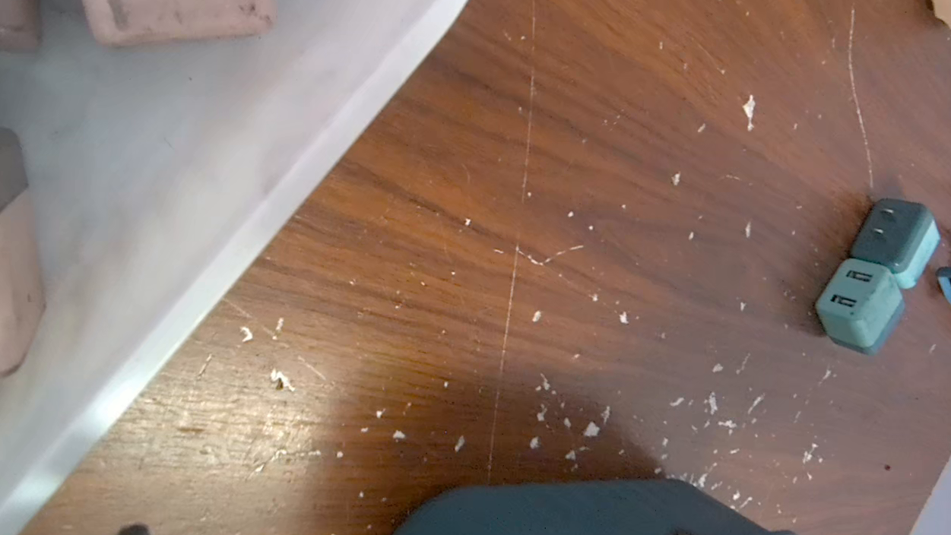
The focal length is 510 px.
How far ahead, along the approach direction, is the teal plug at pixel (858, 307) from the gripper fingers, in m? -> approx. 0.195 m
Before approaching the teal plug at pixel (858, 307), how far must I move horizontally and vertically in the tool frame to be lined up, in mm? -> 278 mm to the right, 88 mm down
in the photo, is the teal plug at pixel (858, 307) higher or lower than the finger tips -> higher
